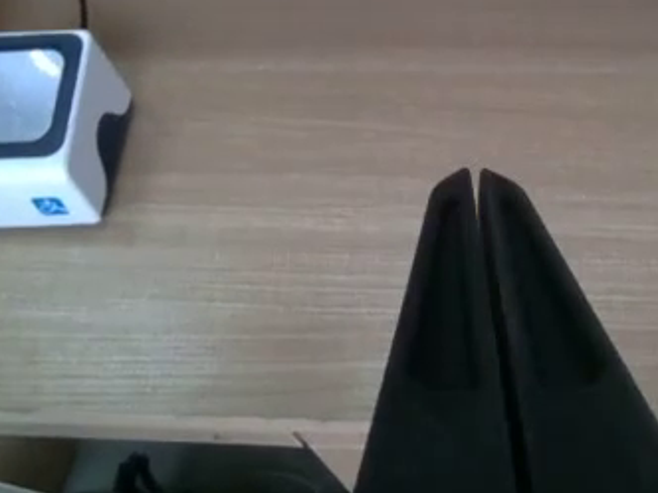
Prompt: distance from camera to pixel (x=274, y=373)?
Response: 15.3 inches

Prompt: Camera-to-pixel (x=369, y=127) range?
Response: 18.3 inches

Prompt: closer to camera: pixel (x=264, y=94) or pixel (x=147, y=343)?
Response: pixel (x=147, y=343)

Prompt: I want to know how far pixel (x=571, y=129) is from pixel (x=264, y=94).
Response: 8.9 inches

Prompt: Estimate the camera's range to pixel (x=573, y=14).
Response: 19.5 inches

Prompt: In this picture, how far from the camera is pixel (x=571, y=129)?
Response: 17.4 inches

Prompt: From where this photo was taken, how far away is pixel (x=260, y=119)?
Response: 18.9 inches

